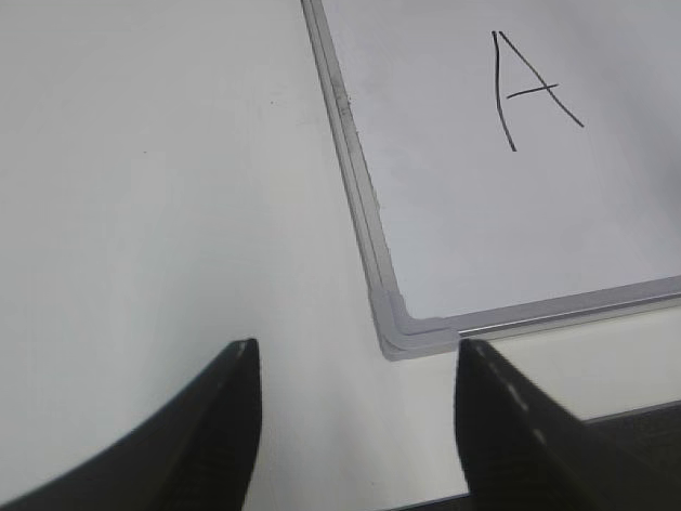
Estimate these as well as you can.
How far does the camera sit from point x=564, y=84? Roughly is fine.

463 millimeters.

How far does the camera sit from point x=215, y=143? Roughly is fine.

452 millimeters.

How far does the camera sit from point x=665, y=411? Roughly is fine.

325 millimeters.

How far does the camera sit from point x=251, y=355? Roughly is fine.

109 millimeters.

How far does the camera sit from point x=366, y=303? Roughly is fine.

371 millimeters.

How far does the camera sit from point x=510, y=267? Roughly is fine.

376 millimeters.

